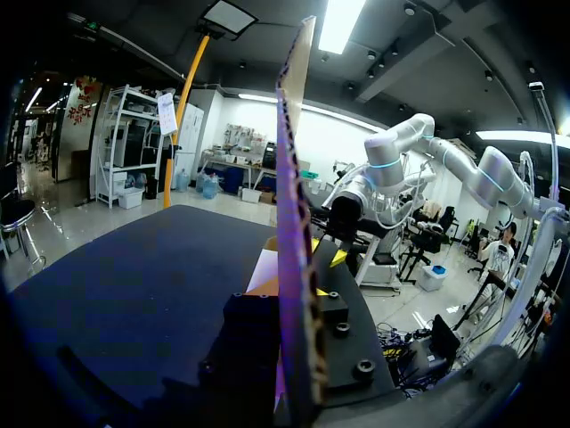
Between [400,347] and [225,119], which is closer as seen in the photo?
[400,347]

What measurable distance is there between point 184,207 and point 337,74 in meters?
4.29

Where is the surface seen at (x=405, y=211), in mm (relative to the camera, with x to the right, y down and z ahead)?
(1199, 26, 1627)

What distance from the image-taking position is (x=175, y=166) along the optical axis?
337.0 cm

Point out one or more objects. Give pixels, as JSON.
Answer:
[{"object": "panel", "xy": [294, 224]}]

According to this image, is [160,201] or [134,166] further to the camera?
[160,201]

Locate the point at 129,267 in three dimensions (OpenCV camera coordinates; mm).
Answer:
(-320, 120, 270)

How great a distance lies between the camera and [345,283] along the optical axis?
43.3cm

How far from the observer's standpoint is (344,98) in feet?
12.84

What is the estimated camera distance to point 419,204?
4.796 ft

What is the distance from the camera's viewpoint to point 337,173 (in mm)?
2122

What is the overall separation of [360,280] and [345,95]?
4.25m

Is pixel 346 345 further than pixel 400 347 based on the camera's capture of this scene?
No

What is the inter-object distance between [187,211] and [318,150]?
174.82 inches

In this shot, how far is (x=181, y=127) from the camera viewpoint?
321.8cm

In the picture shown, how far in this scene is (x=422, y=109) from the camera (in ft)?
10.89

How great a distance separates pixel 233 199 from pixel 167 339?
3934mm

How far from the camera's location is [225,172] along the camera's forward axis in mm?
4267
